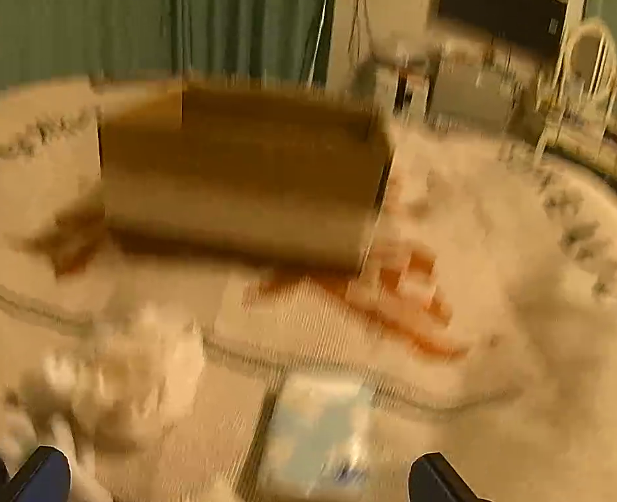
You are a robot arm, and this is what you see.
Tell me which of point (436, 108) and point (228, 252) sits nearer to the lens. Reply in plain English.
Answer:
Point (228, 252) is closer.
Can you tell how far point (428, 305) is from the camera? Reply in plain English.
Answer:
Point (428, 305) sits about 313 millimeters away.
What's the range from the camera to point (2, 137)? Reply in plain English.
Answer:
Its depth is about 443 millimeters.
What depth would a depth sensor at the camera report for point (237, 139)? Reply in plain English.
Answer:
About 262 millimeters from the camera.
Find the distance between point (85, 348) and the camera. Reply in plain English.
Answer:
Somewhere near 188 millimeters.
I'd like the distance from the camera to point (232, 309). Reply in plain English.
Answer:
The depth is 274 millimeters.
In the actual world, point (2, 137) is how far from point (237, 139)? Reply in plain English.
Answer:
My estimate is 426 millimeters.
Compute the norm of the vector from point (232, 309) to point (436, 108). Reply in plain English.
Answer:
Around 1847 millimeters.
